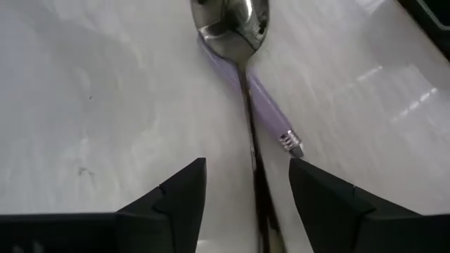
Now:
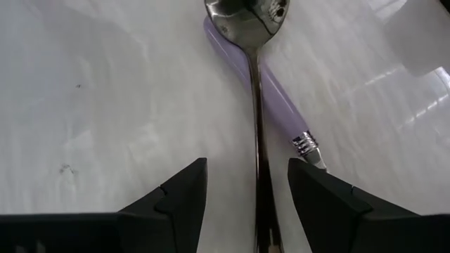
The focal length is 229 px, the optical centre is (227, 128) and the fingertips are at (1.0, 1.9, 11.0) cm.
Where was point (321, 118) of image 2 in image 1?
[306, 117]
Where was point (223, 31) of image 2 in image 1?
[214, 49]
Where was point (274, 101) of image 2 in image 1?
[261, 105]
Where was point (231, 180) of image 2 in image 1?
[230, 176]
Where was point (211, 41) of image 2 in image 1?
[204, 55]
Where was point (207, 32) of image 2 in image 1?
[201, 46]
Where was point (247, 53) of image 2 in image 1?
[235, 65]
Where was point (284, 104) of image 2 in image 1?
[270, 106]
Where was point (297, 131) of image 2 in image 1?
[282, 130]
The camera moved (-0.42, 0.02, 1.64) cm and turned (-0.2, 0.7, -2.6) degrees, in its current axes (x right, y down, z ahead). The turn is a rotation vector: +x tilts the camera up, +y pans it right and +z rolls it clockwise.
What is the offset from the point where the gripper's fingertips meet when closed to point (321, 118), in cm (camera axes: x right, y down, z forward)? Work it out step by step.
In image 1: (306, 117)
Lens distortion: small
Without the rotation = (306, 117) rotated by (0.2, -0.7, 2.6) degrees = (303, 120)
Parallax in x = 303 - 321 = -18 px
Pixels from centre = 303 - 227 = 76 px
Depth = (focal length * move right - pixels from centre * move ahead) / parallax = (229 * (-0.42) - 76 * 1.64) / (-18) = (-96.18 - 124.64) / (-18) = -220.82 / (-18) = 12.3 cm
Right of the camera = (x - centre x) * depth / focal length = (321 - 227) * 12.3 / 229 = 5.0 cm
Down from the camera = (y - centre y) * depth / focal length = (118 - 128) * 12.3 / 229 = -0.5 cm
From the fingertips = (right, down, depth) - fingertips = (5.0, -0.5, 12.3) - (1.0, 1.9, 11.0) = (4.0, -2.4, 1.3) cm
Between the fingers? no
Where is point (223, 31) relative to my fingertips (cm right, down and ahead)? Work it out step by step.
In image 1: (214, 49)
Lens distortion: small, but there's too little parallax to triangulate reliably
Depth by eye ≈ 12.0 cm
Right of the camera = (x - centre x) * depth / focal length = (223 - 227) * 12.0 / 229 = -0.2 cm
Down from the camera = (y - centre y) * depth / focal length = (31 - 128) * 12.0 / 229 = -5.1 cm
From the fingertips = (right, down, depth) - fingertips = (-0.2, -5.1, 12.0) - (1.0, 1.9, 11.0) = (-1.2, -7.0, 1.0) cm
Between the fingers? no
